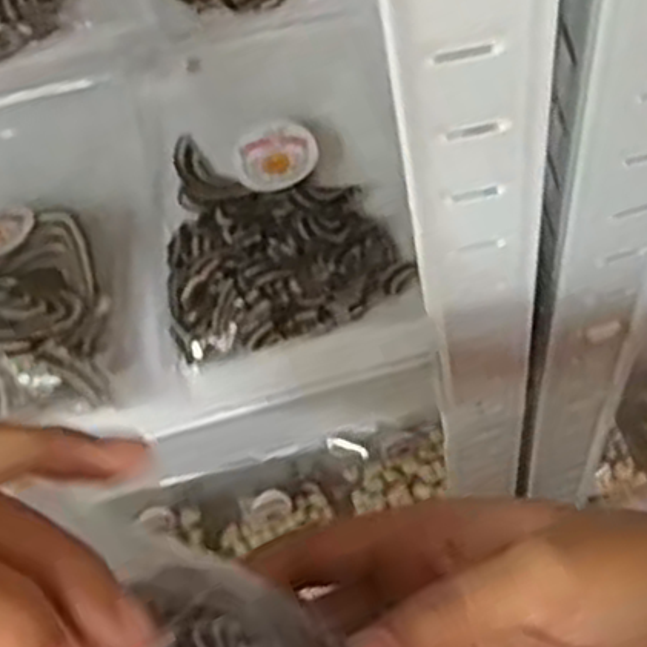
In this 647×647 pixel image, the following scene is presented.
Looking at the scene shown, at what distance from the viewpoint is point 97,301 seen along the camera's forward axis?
0.39 meters

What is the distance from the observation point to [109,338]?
1.240 ft

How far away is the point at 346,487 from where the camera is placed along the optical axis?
0.76 m

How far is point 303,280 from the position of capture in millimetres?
372

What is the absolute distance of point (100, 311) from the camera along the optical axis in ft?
1.26

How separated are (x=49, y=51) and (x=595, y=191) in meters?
0.24

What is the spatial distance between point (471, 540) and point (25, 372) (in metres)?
0.16

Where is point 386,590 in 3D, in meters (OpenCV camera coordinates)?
(0.017, 0.069, 0.286)

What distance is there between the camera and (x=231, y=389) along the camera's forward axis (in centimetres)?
38.0

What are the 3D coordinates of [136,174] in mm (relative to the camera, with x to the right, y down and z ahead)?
(-66, -54, 421)

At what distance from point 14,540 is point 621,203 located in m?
0.18

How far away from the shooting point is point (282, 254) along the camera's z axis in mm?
377

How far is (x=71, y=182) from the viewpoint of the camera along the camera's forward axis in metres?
0.42

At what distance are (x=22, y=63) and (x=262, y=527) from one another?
40.2 cm

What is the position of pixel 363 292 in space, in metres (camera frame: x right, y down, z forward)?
(0.014, -0.010, 0.376)

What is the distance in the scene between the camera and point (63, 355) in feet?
1.21
